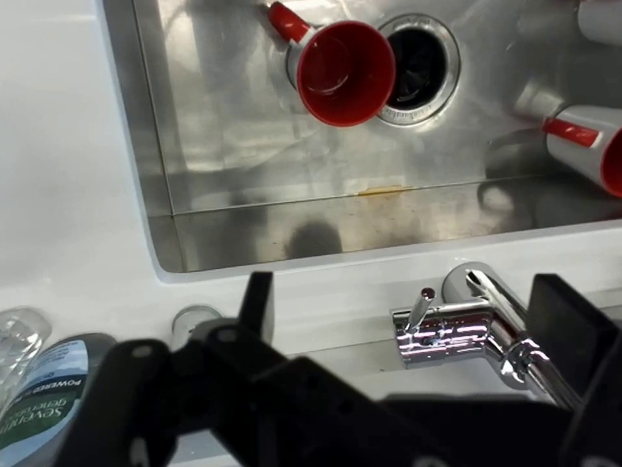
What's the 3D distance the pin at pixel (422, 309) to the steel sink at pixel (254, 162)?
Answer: 291 millimetres
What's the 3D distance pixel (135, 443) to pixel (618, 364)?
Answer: 95 millimetres
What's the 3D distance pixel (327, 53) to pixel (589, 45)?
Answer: 317 millimetres
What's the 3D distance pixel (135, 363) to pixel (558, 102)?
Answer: 615 millimetres
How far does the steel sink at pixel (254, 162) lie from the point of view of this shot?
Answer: The steel sink at pixel (254, 162) sits about 546 millimetres away.
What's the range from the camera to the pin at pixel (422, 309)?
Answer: Depth: 332 millimetres.
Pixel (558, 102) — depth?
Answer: It's roughly 580 millimetres from the lens.
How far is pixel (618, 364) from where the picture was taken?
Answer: Depth: 98 millimetres.
